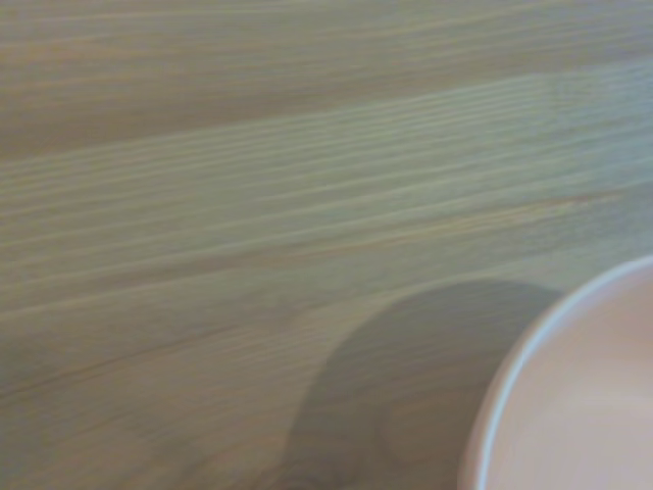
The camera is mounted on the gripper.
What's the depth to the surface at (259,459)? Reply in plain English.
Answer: The camera sees the surface at (259,459) at a depth of 16.1cm.
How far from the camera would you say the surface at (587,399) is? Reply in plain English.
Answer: Relative to the camera, the surface at (587,399) sits at a depth of 19.7cm.
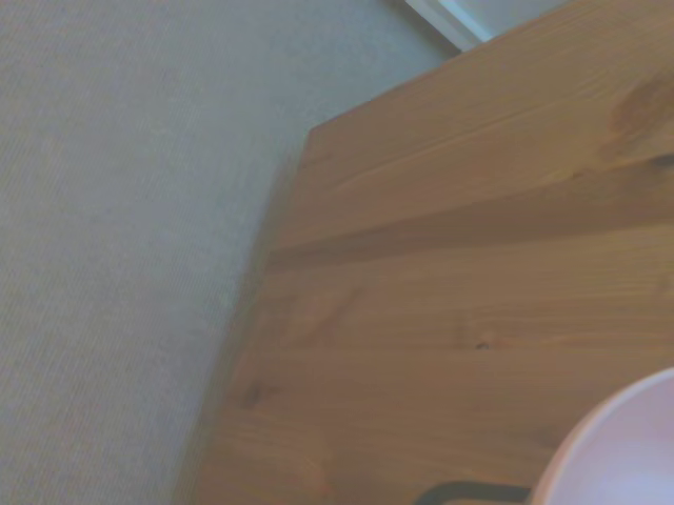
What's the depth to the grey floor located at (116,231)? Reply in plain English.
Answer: The camera sees the grey floor located at (116,231) at a depth of 58.9cm.
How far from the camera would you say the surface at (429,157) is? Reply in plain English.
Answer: Relative to the camera, the surface at (429,157) sits at a depth of 44.9cm.
